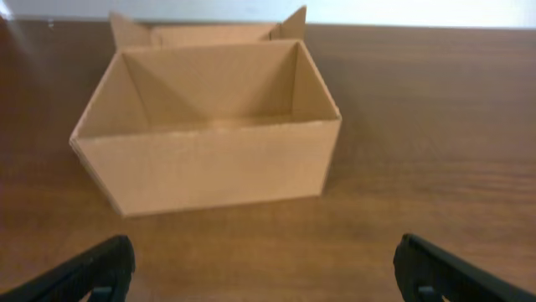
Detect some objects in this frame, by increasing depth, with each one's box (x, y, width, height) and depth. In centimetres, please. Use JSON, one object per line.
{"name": "open cardboard box", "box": [70, 40, 271, 176], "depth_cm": 34.6}
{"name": "open cardboard box", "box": [110, 6, 197, 43], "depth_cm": 35.0}

